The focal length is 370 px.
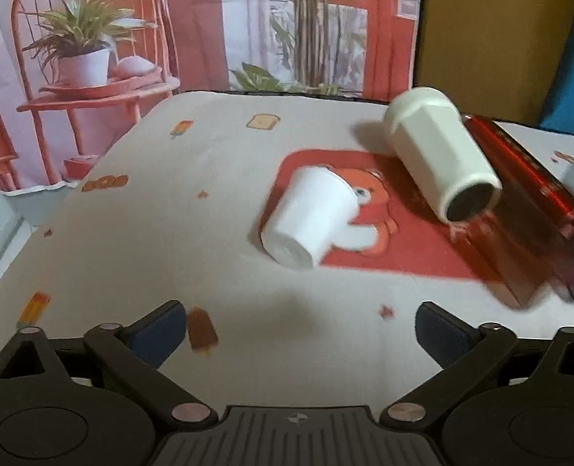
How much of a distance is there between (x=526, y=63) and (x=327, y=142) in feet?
1.255

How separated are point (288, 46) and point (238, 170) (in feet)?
1.260

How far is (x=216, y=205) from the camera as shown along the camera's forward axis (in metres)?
0.352

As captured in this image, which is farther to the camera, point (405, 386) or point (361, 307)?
point (361, 307)

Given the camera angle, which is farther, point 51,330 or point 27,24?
point 27,24

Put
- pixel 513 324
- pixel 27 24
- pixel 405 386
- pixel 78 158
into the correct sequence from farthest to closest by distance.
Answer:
1. pixel 78 158
2. pixel 27 24
3. pixel 513 324
4. pixel 405 386

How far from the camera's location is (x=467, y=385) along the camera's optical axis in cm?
6.6

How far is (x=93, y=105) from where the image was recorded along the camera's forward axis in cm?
72.3

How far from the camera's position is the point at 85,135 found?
78.6 centimetres

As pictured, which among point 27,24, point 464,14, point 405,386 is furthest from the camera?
point 27,24

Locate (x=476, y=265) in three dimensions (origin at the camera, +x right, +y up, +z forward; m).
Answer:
(0.163, -0.029, 0.284)

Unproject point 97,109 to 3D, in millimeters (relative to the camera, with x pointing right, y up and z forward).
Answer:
(-444, 283, 731)

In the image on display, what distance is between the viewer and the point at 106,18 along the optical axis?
0.582 metres

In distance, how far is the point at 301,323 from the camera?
257 mm

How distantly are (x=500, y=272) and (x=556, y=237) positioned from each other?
58mm

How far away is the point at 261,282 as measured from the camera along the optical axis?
0.284 metres

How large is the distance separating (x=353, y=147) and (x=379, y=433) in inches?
15.47

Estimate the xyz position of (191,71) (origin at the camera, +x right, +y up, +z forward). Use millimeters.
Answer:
(-201, 333, 685)

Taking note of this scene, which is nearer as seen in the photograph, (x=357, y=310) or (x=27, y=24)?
(x=357, y=310)

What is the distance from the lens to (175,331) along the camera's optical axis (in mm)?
127

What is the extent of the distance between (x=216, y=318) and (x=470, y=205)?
9.37 inches

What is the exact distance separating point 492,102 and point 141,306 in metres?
0.627

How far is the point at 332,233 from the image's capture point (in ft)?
0.916
